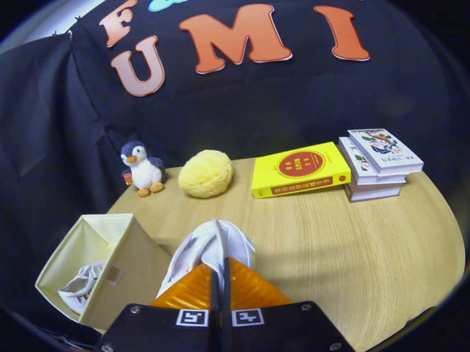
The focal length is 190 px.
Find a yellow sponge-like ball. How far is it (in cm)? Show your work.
Location: (205, 174)
Edges: (178, 173), (233, 173)
Size in the image = 233 - 178 = 55 px
Physical size ≈ 16.2 cm
Depth = focal length * physical size / size in the image = 190 * 16.2 / 55 = 56.0 cm
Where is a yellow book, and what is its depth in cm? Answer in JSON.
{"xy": [300, 169], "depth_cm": 47.5}
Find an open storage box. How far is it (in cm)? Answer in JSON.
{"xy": [132, 254], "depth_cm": 29.0}
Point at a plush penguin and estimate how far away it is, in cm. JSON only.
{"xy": [142, 167], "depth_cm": 65.9}
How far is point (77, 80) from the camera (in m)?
0.725
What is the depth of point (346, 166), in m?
0.397
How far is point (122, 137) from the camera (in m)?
0.953
